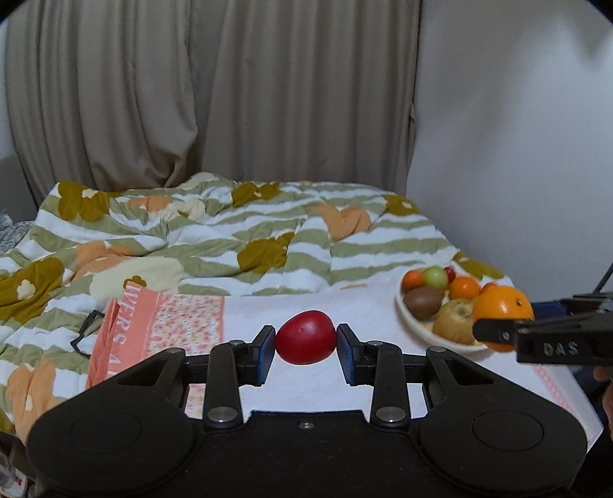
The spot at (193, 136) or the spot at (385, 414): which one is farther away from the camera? the spot at (193, 136)
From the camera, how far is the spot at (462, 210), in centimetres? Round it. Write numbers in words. one hundred ten centimetres
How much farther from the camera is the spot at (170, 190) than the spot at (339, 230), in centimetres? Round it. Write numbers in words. nineteen centimetres
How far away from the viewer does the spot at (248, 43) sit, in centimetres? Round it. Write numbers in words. one hundred one centimetres
